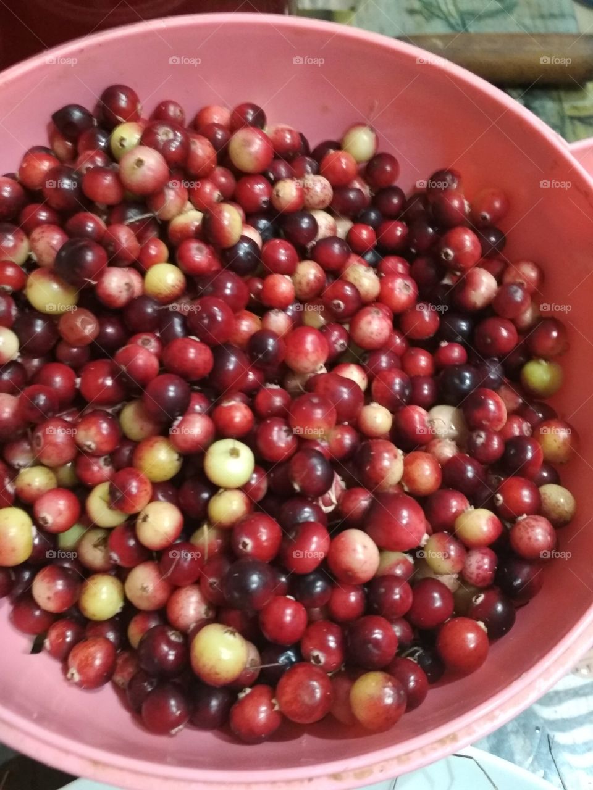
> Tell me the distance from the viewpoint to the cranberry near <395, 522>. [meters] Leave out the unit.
0.233
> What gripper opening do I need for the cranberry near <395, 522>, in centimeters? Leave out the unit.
1.4
